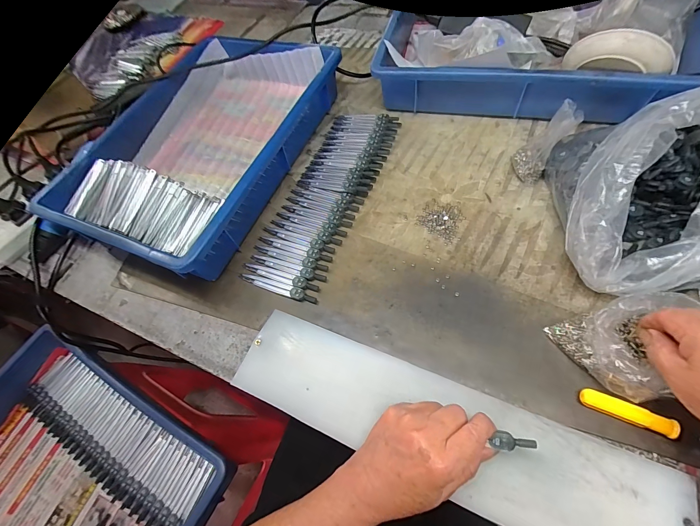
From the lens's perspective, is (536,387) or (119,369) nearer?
(536,387)

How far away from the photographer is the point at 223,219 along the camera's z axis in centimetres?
36.1

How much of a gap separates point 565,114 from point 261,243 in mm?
404

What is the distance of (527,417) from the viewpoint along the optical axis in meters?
0.284

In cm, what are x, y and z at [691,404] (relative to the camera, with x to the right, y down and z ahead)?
(24.3, 10.0, 22.2)

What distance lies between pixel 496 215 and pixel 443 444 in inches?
11.16

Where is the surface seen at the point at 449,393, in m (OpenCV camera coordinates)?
(0.095, 0.125, 0.299)

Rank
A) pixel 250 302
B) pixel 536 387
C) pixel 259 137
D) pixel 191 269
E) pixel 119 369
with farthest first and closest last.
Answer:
pixel 119 369, pixel 259 137, pixel 250 302, pixel 191 269, pixel 536 387

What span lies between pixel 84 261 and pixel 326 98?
0.431 meters

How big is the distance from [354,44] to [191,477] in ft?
2.542

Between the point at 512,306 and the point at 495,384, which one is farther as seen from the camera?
the point at 512,306

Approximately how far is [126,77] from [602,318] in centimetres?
84.0

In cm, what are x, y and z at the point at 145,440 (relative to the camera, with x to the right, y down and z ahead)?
(-30.2, 26.3, 46.3)

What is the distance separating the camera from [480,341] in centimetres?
33.3

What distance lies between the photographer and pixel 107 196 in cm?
39.3

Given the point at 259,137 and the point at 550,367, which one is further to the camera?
the point at 259,137

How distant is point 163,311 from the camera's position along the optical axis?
1.284ft

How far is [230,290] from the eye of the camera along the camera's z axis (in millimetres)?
404

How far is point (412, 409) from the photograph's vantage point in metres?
0.267

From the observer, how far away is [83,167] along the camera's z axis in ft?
1.314

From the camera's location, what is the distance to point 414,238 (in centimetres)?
40.3

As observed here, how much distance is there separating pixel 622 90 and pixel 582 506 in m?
0.459

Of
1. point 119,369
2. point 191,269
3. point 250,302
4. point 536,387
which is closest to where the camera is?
point 536,387
